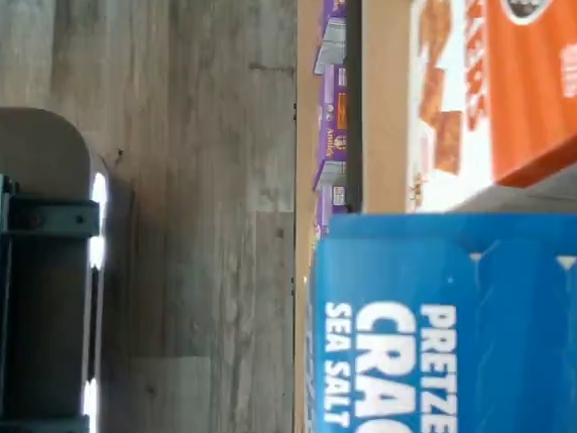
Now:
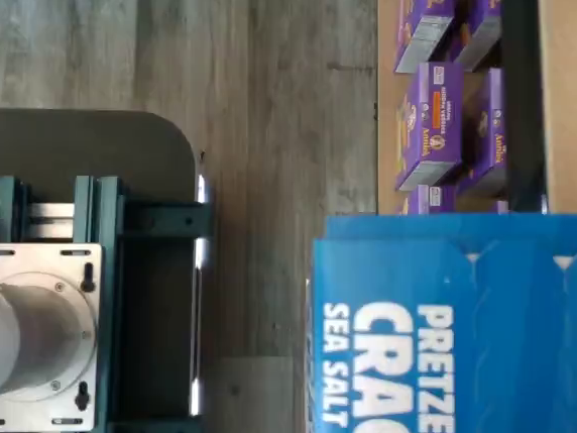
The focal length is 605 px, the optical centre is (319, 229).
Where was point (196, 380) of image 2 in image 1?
[93, 380]
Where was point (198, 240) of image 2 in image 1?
[92, 239]
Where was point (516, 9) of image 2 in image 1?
[352, 12]
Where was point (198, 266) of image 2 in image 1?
[96, 266]
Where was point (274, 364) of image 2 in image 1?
[192, 364]
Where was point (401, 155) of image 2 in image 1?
[314, 156]
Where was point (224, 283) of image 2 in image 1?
[141, 282]
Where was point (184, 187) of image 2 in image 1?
[76, 184]
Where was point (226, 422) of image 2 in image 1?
[141, 423]
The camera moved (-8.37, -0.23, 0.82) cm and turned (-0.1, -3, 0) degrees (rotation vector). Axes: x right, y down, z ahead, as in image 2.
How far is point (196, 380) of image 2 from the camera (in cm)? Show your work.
In image 1: (93, 380)
Lens distortion: small
With the camera's turn undone = (93, 380) rotated by (0.1, 3, 0) degrees = (129, 376)
Shift in x = 129 − 196 = -67 px
Pixels from centre = 129 − 319 = -190 px
Depth = (focal length × move right − pixels from centre × move ahead) / shift = (605 × (-8.37) − (-190) × 0.82) / (-67) = (-5063.85 − (-155.8)) / (-67) = -4908.05 / (-67) = 73.3 cm
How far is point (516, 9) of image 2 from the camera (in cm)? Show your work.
In image 1: (352, 12)
Lens distortion: small
With the camera's turn undone = (352, 12) rotated by (0.1, 3, 0) degrees = (384, 10)
Shift in x = 384 − 516 = -132 px
Pixels from centre = 384 − 319 = 65 px
Depth = (focal length × move right − pixels from centre × move ahead) / shift = (605 × (-8.37) − 65 × 0.82) / (-132) = (-5063.85 − 53.3) / (-132) = -5117.15 / (-132) = 38.8 cm
